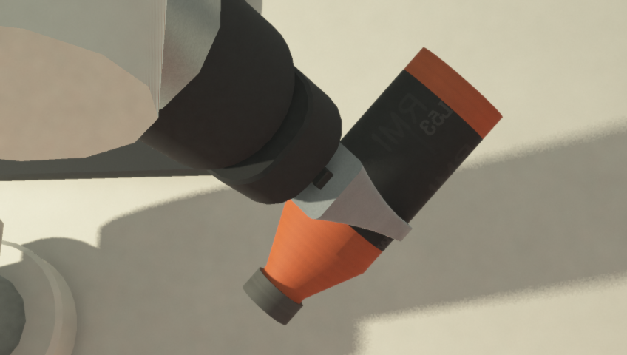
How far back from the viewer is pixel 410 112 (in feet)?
2.07

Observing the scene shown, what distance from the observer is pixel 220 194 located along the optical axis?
984 millimetres

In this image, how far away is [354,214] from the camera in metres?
0.56

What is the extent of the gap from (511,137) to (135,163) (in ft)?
0.94

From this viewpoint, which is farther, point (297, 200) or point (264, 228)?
point (264, 228)

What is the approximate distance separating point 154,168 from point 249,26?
0.53 metres

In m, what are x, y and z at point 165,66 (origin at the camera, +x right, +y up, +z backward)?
(-0.048, 0.036, -0.418)

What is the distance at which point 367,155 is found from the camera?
63.3 centimetres

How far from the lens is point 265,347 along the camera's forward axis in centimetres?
93.5

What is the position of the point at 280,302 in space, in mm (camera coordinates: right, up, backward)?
(-17, -63, -649)

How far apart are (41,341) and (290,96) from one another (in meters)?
0.50

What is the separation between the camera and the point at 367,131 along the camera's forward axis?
63.9cm

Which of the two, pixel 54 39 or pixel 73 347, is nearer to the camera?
pixel 54 39

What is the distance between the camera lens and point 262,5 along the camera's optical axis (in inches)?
40.68

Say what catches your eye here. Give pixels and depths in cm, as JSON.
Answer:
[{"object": "bottle", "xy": [400, 167], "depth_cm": 63.0}]

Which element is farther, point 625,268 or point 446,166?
point 625,268

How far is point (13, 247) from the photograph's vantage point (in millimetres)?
968

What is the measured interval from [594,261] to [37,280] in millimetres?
406
